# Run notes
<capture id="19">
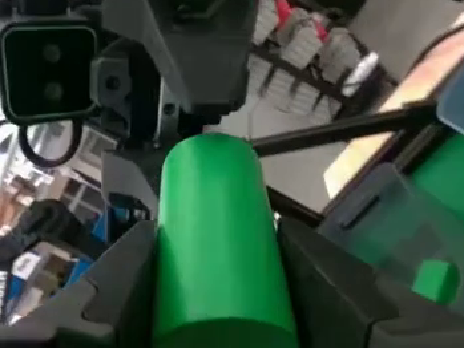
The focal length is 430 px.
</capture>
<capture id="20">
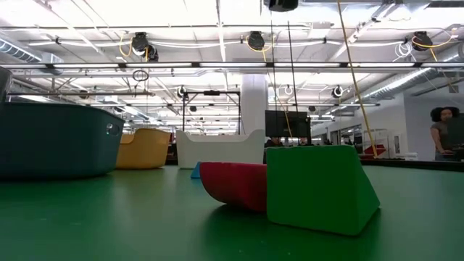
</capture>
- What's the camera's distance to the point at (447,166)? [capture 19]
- About 50.5 cm.
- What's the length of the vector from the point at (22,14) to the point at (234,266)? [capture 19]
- I get 16.6 cm.
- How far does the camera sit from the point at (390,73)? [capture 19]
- It's 257.2 cm away.
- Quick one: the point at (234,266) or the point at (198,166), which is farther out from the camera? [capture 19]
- The point at (198,166) is deeper.
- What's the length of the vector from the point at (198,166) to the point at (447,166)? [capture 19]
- Roughly 46.5 cm.
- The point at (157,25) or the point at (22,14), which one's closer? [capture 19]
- Looks like the point at (157,25).
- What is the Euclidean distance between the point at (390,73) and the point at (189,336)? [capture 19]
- 271.5 cm or so.
